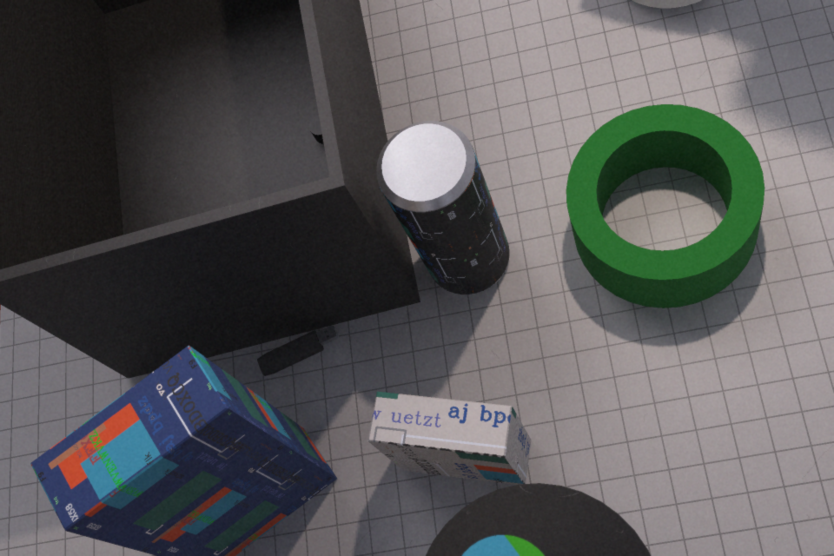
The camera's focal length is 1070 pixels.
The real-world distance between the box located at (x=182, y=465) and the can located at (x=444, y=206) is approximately 18 centimetres.
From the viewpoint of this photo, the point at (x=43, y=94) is 67 centimetres away.
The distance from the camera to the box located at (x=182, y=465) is 51 centimetres.
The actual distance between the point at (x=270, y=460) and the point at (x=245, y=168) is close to 25 centimetres.
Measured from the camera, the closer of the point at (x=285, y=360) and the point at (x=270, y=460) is the point at (x=270, y=460).
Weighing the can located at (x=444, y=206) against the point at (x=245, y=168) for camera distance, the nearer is the can located at (x=444, y=206).
